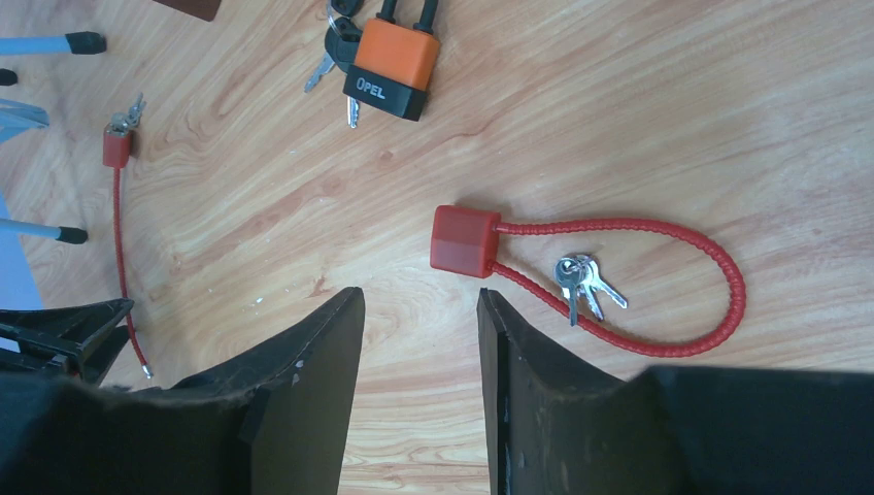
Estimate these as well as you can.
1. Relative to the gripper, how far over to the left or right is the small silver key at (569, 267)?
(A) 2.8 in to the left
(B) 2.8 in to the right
(B) 2.8 in to the right
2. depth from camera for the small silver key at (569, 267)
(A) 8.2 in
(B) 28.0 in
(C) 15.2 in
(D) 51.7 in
(A) 8.2 in
